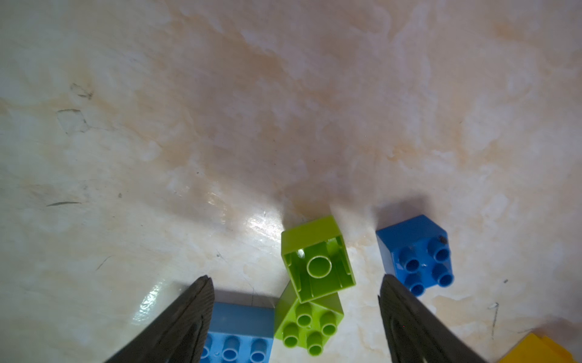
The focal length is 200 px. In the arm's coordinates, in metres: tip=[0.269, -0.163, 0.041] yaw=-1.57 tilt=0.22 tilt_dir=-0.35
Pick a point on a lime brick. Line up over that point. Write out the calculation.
Lime brick: pixel (318, 261)
Spot straight below the gripper: (291, 273)
Gap right in the image ≈ 0.015 m
Gap up in the image ≈ 0.002 m
Image right, in the arm's axes = (cos(yaw), sin(yaw)) = (cos(-1.57), sin(-1.57)) = (0.001, -1.000)
Image up, in the arm's axes = (-sin(yaw), cos(yaw)) = (1.000, 0.001)
Move = gap right × image right + gap up × image up = 0.015 × (0.001, -1.000) + 0.002 × (1.000, 0.001) = (0.002, -0.015) m
New position = tip + move = (0.269, -0.163) + (0.002, -0.015) = (0.271, -0.178) m
Length of the move = √(0.002² + (-0.015)²) = 0.015 m
Lined up already (within 0.02 m)? 0.015 < 0.02, so yes
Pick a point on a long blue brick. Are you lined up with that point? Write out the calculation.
Long blue brick: pixel (239, 336)
Spot straight below the gripper: (291, 273)
Gap right in the image ≈ -0.031 m
Gap up in the image ≈ -0.043 m
Image right, in the arm's axes = (cos(yaw), sin(yaw)) = (cos(-1.57), sin(-1.57)) = (0.001, -1.000)
Image up, in the arm's axes = (-sin(yaw), cos(yaw)) = (1.000, 0.001)
Move = gap right × image right + gap up × image up = -0.031 × (0.001, -1.000) + (-0.043) × (1.000, 0.001) = (-0.043, 0.031) m
New position = tip + move = (0.269, -0.163) + (-0.043, 0.031) = (0.226, -0.132) m
Length of the move = √((-0.043)² + 0.031²) = 0.053 m
Lined up (within 0.02 m)? 0.053 ≥ 0.02, so no
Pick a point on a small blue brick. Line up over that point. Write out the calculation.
Small blue brick: pixel (416, 254)
Spot straight below the gripper: (291, 273)
Gap right in the image ≈ 0.068 m
Gap up in the image ≈ 0.005 m
Image right, in the arm's axes = (cos(yaw), sin(yaw)) = (cos(-1.57), sin(-1.57)) = (0.001, -1.000)
Image up, in the arm's axes = (-sin(yaw), cos(yaw)) = (1.000, 0.001)
Move = gap right × image right + gap up × image up = 0.068 × (0.001, -1.000) + 0.005 × (1.000, 0.001) = (0.005, -0.068) m
New position = tip + move = (0.269, -0.163) + (0.005, -0.068) = (0.274, -0.231) m
Length of the move = √(0.005² + (-0.068)²) = 0.068 m
Lined up already (within 0.02 m)? 0.068 ≥ 0.02, so no
